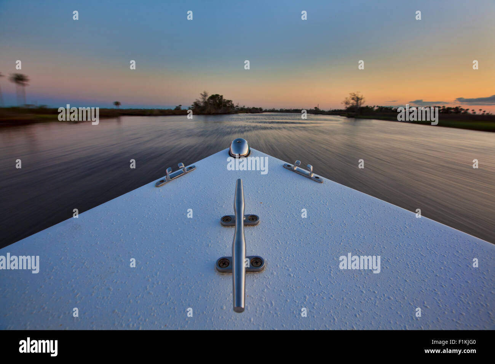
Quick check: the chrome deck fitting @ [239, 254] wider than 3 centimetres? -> Yes.
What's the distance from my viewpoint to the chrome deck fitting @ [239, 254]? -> Close to 28.7 centimetres.
